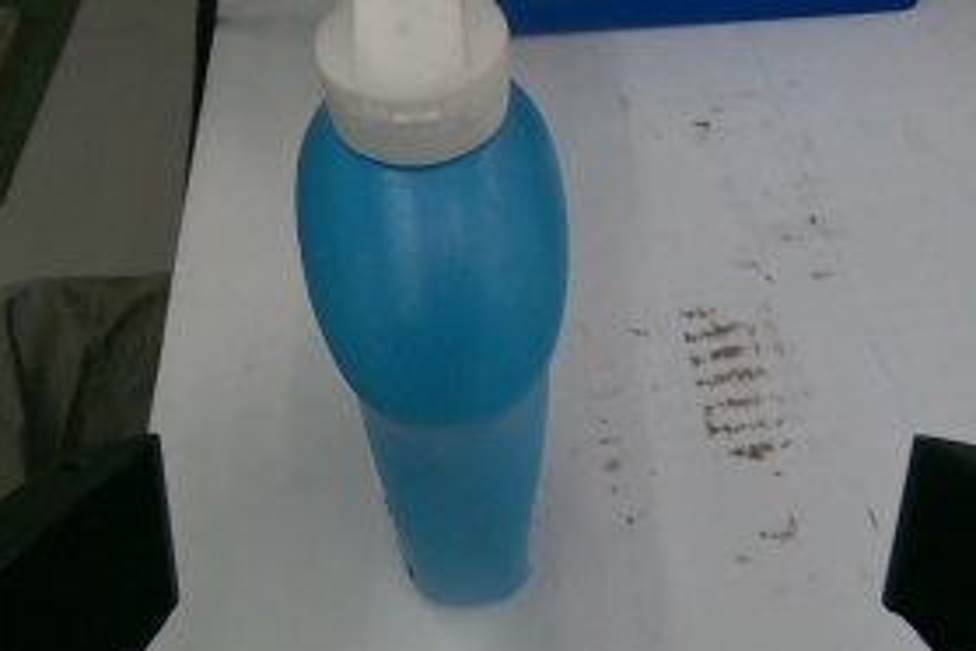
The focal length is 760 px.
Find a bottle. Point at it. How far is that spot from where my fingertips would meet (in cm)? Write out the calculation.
Where the fingertips would meet: pixel (516, 477), depth ~ 11.2 cm
Bottle: pixel (442, 334), depth ~ 13.7 cm
Forward = object depth - fingertip depth = 13.7 - 11.2 = 2.5 cm
Right of the fingertips ~ -1.1 cm
Down from the fingertips ~ -2.4 cm
Distance = sqrt(forward**2 + right**2 + down**2) = sqrt(2.5**2 + (-1.1)**2 + (-2.4)**2) = 3.6 cm
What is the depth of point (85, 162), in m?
1.313
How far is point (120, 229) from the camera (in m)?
1.238
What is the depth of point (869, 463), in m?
0.285
